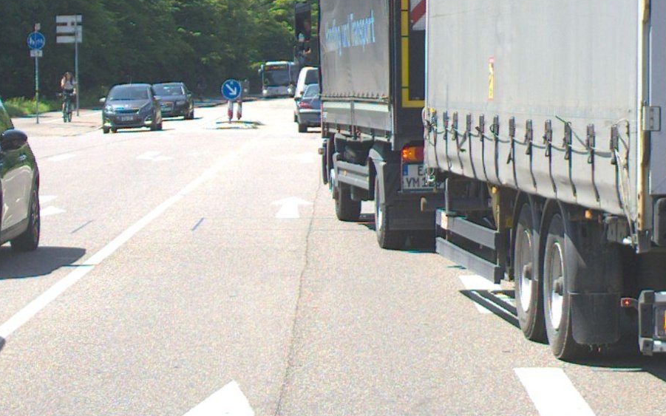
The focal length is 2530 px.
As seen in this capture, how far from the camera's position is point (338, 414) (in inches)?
458

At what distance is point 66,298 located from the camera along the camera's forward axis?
56.7 ft

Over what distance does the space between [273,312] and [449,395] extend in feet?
13.5

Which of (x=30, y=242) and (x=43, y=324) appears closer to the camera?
(x=43, y=324)

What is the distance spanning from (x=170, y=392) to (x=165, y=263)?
7.95 meters

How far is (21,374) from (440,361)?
2.27 m

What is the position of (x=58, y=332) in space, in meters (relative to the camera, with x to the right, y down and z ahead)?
(-1.64, 0.74, 15.09)

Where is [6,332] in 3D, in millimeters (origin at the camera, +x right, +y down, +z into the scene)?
(-1945, 738, 15101)

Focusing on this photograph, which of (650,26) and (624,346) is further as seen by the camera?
(624,346)

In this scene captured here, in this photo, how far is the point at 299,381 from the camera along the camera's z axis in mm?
12825

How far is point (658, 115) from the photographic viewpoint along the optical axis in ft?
35.1

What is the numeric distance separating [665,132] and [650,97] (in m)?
0.29

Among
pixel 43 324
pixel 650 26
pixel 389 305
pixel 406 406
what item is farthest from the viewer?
pixel 389 305

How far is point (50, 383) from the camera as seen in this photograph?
12629 mm

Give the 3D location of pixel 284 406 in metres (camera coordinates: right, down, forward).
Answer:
(-0.23, 0.92, 11.86)

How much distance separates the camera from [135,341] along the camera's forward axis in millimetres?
14617

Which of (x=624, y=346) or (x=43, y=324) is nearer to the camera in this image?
(x=624, y=346)

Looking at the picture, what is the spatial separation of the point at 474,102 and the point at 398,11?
128 inches

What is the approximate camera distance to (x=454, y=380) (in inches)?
507

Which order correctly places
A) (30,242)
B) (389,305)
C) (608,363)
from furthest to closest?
(30,242)
(389,305)
(608,363)

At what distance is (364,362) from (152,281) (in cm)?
529

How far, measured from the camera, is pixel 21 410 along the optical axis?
11.7 meters

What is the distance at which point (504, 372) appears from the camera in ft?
43.4
